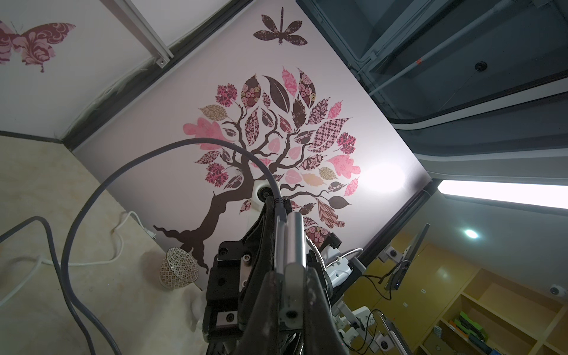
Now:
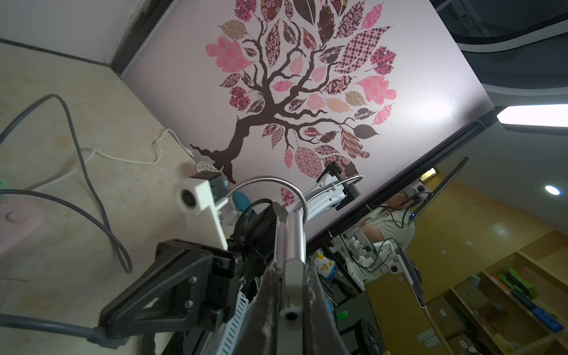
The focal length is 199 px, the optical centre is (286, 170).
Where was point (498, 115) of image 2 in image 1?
[438, 187]
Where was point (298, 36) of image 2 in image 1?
[275, 121]
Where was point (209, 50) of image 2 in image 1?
[187, 129]
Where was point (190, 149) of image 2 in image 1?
[153, 232]
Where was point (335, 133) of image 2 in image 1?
[312, 205]
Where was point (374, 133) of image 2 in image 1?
[347, 203]
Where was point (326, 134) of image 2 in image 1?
[304, 206]
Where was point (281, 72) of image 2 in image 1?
[260, 150]
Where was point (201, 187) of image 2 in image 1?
hidden
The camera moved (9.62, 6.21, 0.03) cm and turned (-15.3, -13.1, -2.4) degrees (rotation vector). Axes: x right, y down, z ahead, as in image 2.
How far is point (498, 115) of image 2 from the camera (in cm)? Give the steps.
In image 1: (438, 187)
Lens distortion: small
Corrected for the turn = (438, 187) rotated by (15.3, 13.1, 2.4) degrees = (529, 140)
Shift in x = 529 − 498 = 31 px
Pixels from centre = 529 − 286 = 243 px
Depth = (focal length × move right − pixels from centre × move ahead) ÷ shift = (199 × 9.62 − 243 × 0.03) ÷ 31 = (1914.38 − 7.29) ÷ 31 = 1907.09 ÷ 31 = 61.5 cm
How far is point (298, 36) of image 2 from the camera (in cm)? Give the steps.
In image 1: (275, 121)
Lens distortion: small, but non-square pixels can throw off triangulation
Depth ≈ 69.2 cm
